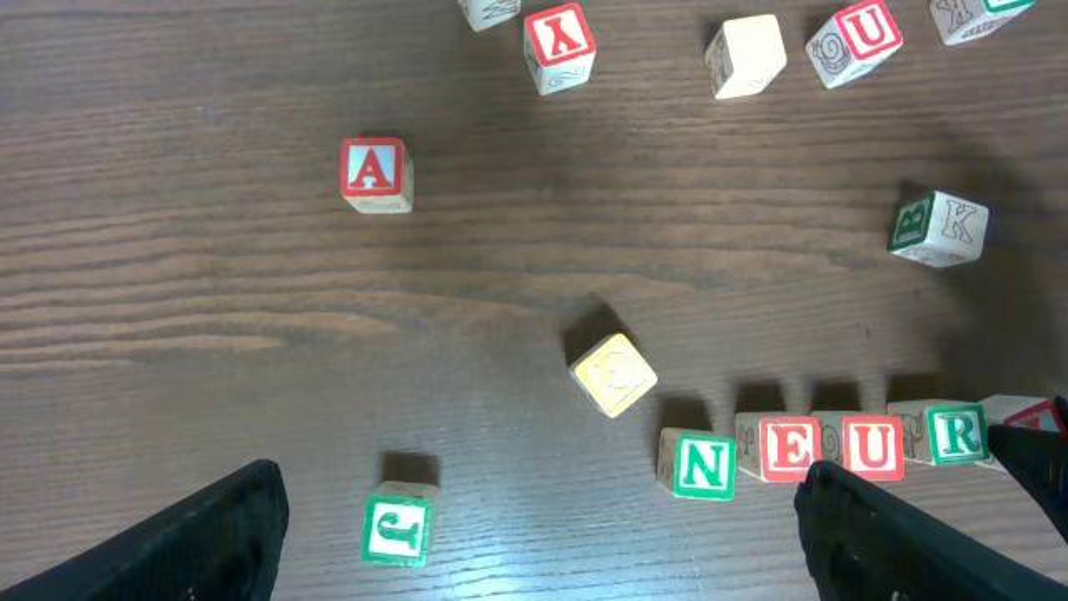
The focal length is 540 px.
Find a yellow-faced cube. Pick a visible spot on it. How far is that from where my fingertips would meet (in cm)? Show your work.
Where the fingertips would meet: at (533, 492), depth ≈ 9.5 cm
Yellow-faced cube: at (613, 374), depth ≈ 26.0 cm
Forward = object depth - fingertip depth = 26.0 - 9.5 = 16.5 cm
Right of the fingertips ≈ 3.7 cm
Down from the fingertips ≈ 0.2 cm
Distance = √(forward² + right² + down²) = √(16.5² + 3.7² + 0.2²) = 16.9 cm
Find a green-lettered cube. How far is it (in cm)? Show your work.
Location: (397, 523)
Edges: (366, 519), (431, 527)
Size in pixels = √((431 - 366)² + (527 - 519)²) = 65 px
True size ≈ 3.0 cm
Depth = focal length × true size / size in pixels = 540 × 3.0 / 65 = 24.9 cm
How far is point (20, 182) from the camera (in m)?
0.29
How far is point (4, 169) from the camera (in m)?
0.29
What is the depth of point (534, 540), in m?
0.28
